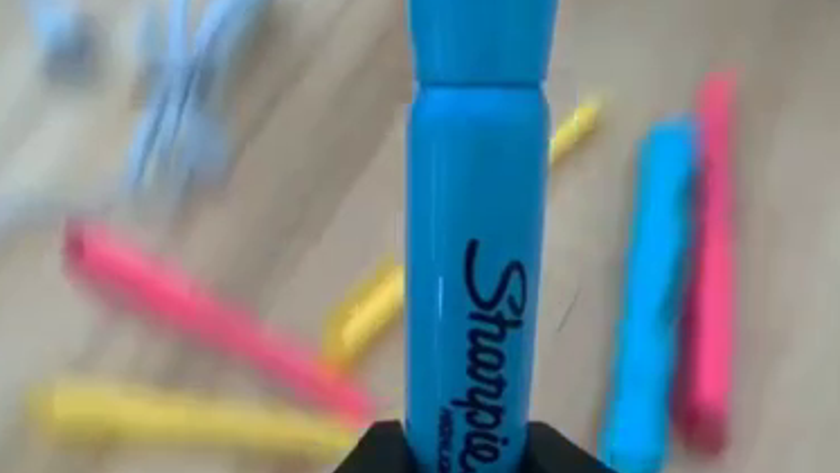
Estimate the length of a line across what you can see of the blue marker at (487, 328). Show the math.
Real span ≈ 1.5 cm
Endpoints: (406, 328), (534, 329)
Apparent span = √((534 - 406)² + (329 - 328)²) = 128 px
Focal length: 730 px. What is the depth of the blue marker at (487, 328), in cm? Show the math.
Depth = focal length · real span / apparent span = 730 · 1.5 / 128 = 8.6 cm
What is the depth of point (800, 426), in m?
0.218
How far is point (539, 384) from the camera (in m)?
0.234
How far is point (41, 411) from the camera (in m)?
0.245
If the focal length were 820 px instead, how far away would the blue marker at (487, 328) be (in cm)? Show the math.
Depth = focal length · real span / apparent span = 820 · 1.5 / 128 = 9.6 cm
